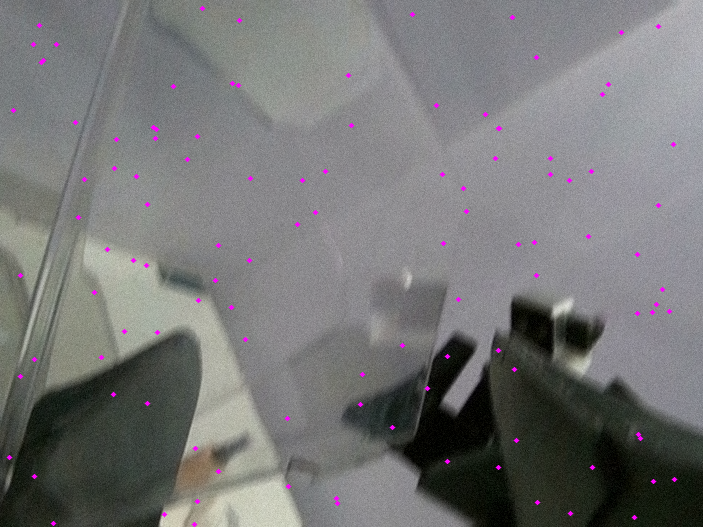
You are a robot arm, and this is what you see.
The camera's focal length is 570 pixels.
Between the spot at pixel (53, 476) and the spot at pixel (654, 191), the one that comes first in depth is the spot at pixel (53, 476).
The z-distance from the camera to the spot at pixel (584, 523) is 8.2 centimetres.
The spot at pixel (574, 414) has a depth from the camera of 8.8 centimetres.
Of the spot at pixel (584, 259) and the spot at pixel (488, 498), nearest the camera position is the spot at pixel (488, 498).
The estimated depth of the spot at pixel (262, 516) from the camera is 69.7 centimetres.
